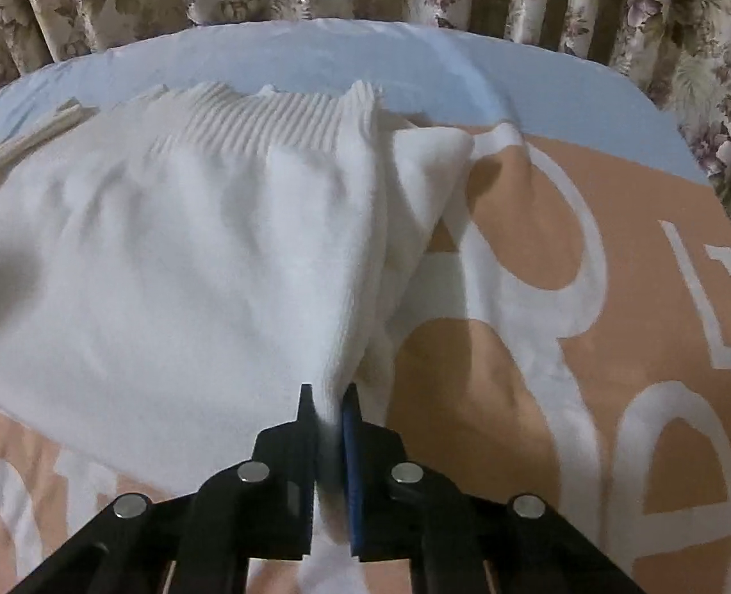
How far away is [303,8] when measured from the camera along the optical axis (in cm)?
49.6

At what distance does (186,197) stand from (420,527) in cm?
18.3

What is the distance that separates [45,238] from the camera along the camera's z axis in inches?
6.87

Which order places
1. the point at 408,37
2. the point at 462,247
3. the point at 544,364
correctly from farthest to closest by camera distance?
the point at 408,37
the point at 462,247
the point at 544,364

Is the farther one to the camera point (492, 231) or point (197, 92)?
point (197, 92)

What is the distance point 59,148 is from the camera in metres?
0.236

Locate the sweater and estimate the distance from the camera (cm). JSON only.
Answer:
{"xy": [169, 273], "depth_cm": 16.2}

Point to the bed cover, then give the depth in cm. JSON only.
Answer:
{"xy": [578, 338], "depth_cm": 16.5}

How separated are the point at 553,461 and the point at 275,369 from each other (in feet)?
0.380

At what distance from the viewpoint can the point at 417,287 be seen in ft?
0.587

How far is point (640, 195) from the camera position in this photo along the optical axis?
0.229m

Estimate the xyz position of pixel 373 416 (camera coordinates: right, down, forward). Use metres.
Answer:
(0.003, 0.041, 0.133)

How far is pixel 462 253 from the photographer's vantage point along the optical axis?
0.191m

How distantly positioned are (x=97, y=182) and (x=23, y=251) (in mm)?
65

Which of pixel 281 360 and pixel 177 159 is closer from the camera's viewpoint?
pixel 281 360

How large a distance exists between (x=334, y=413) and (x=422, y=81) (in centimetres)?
29.1

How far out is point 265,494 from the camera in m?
0.073

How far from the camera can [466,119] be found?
0.265 metres

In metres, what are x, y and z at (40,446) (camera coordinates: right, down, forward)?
(-0.141, 0.067, 0.121)
